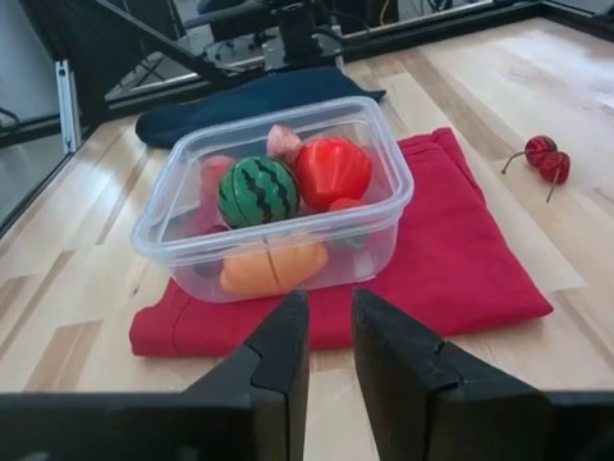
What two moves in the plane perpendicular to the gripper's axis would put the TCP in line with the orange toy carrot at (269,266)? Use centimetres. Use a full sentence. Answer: Aligning the claw with the orange toy carrot at (269,266) in the gripper's own frame takes 2.3 cm to the left and 5.1 cm down.
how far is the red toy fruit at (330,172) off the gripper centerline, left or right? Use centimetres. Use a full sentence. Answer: Centering the tool tip on the red toy fruit at (330,172) calls for a sideways translation of 2.0 cm to the right.
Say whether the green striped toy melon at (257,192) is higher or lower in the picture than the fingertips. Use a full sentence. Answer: The green striped toy melon at (257,192) is higher in the picture.
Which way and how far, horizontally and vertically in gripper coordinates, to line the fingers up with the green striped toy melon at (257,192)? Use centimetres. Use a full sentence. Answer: The alignment correction needed for the green striped toy melon at (257,192) in the gripper's own frame is 3.3 cm to the left and 2.0 cm down.
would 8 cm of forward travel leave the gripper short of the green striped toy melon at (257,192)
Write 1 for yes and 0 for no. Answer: 1
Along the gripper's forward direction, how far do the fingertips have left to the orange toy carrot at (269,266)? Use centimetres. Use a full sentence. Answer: The approach-axis offset between the TCP and the orange toy carrot at (269,266) is 13.0 cm.
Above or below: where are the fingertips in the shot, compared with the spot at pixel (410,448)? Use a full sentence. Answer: The fingertips appear above the spot at pixel (410,448) in the shot.
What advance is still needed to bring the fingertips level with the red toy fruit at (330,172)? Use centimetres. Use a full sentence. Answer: The fingertips would draw even with the red toy fruit at (330,172) after a forward move of 20.5 cm.
